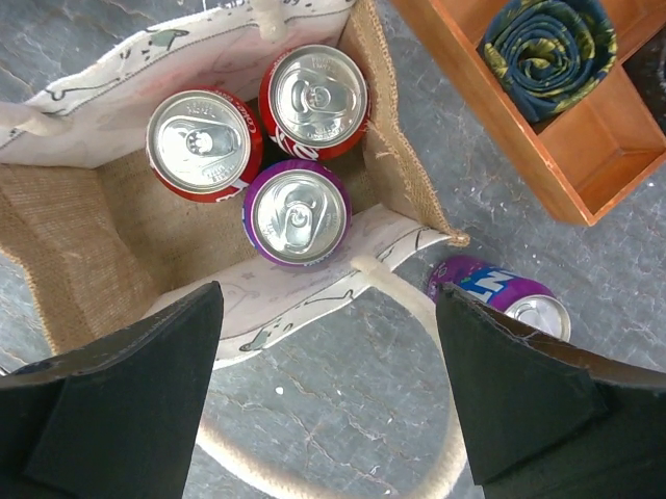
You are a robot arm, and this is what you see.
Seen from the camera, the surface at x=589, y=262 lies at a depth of 387 mm.
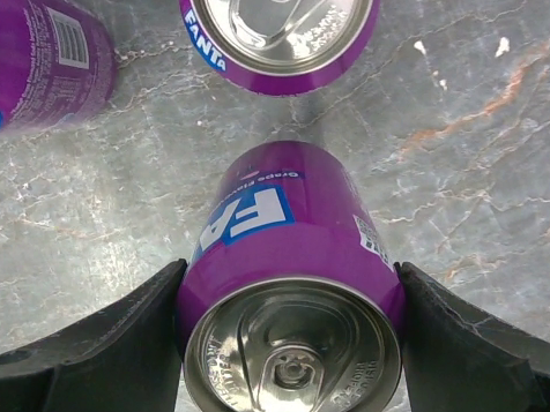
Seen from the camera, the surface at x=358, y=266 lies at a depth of 107 mm.
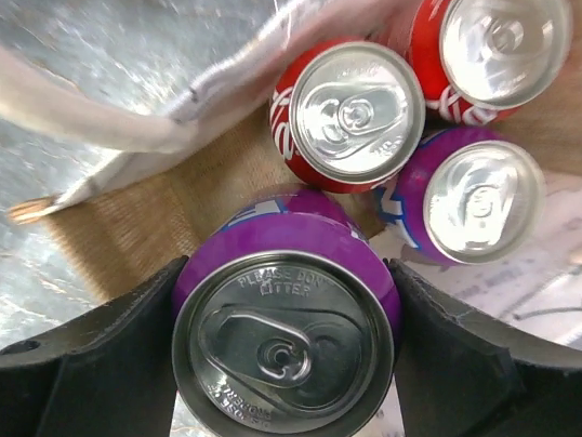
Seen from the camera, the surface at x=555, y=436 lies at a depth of 56 mm.
